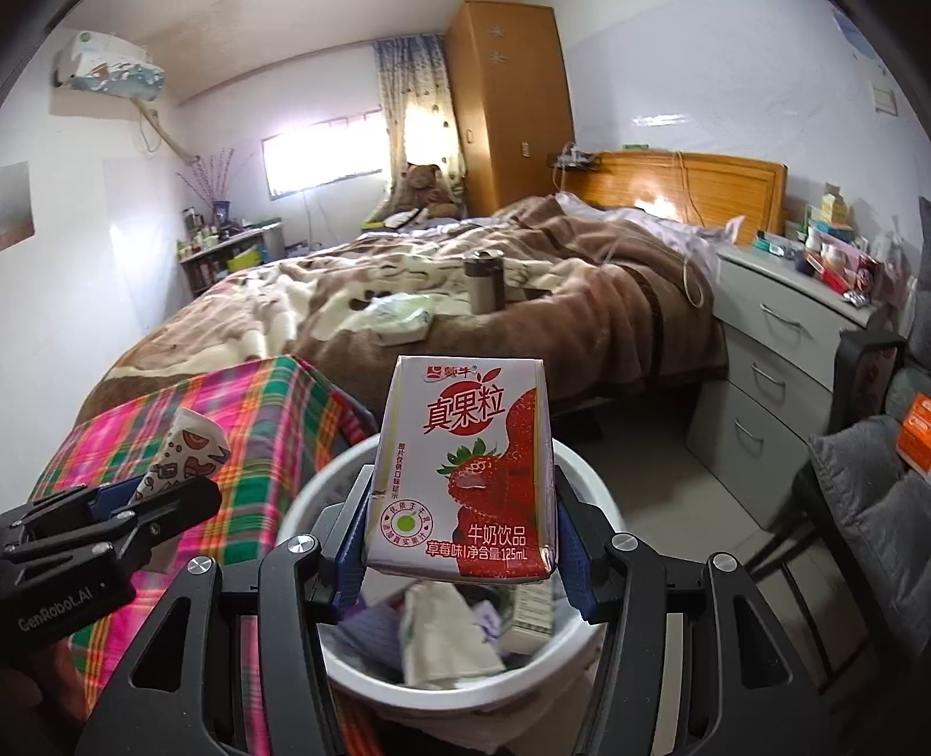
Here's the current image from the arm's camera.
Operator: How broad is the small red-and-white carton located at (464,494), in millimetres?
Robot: Approx. 51 millimetres
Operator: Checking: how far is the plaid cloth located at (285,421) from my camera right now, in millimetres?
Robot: Approx. 380 millimetres
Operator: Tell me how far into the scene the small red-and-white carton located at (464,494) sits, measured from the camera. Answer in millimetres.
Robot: Approx. 95 millimetres
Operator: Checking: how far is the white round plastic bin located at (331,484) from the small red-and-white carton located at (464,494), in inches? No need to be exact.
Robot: Approx. 9 inches
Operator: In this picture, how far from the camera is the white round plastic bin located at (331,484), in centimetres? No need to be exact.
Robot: Approx. 28 centimetres
